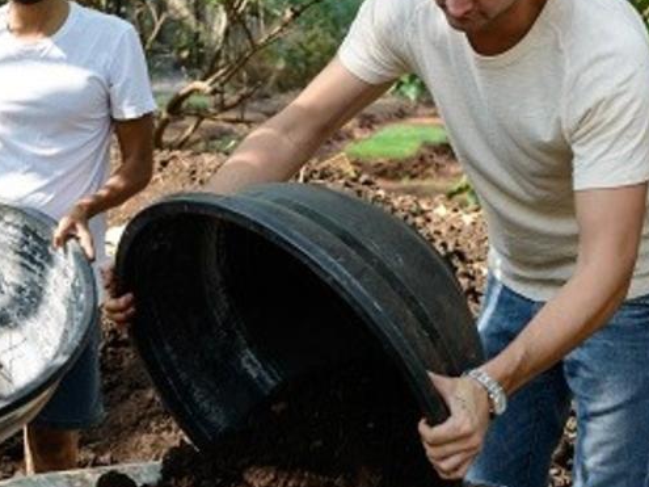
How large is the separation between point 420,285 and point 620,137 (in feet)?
1.50

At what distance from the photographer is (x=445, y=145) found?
15433 millimetres

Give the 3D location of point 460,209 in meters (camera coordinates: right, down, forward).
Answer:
(0.64, -0.16, 9.24)

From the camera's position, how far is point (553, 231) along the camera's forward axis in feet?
11.1

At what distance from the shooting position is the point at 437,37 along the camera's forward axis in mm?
3311

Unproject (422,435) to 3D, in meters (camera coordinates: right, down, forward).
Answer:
(0.13, 0.26, 2.66)

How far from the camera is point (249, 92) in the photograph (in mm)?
10227

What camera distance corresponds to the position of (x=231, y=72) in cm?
904

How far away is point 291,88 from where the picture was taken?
16.5 metres

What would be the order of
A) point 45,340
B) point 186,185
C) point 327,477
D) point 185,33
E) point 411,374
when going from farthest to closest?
1. point 185,33
2. point 186,185
3. point 45,340
4. point 327,477
5. point 411,374

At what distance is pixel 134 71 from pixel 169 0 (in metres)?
8.82

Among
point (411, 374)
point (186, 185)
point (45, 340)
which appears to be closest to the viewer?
point (411, 374)

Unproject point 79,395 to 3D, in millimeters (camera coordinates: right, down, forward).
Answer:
(-545, 338, 4332)

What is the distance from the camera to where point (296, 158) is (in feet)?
11.3

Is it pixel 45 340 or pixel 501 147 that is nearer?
pixel 501 147

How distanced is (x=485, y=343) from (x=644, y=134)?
2.34 feet

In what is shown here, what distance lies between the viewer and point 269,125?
3480 millimetres

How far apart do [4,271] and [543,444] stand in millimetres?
1216

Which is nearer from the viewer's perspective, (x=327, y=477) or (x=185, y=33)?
(x=327, y=477)

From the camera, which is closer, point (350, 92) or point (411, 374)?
point (411, 374)

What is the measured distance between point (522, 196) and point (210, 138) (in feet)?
34.0

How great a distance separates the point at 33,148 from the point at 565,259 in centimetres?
142

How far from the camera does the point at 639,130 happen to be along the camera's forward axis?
9.83 ft
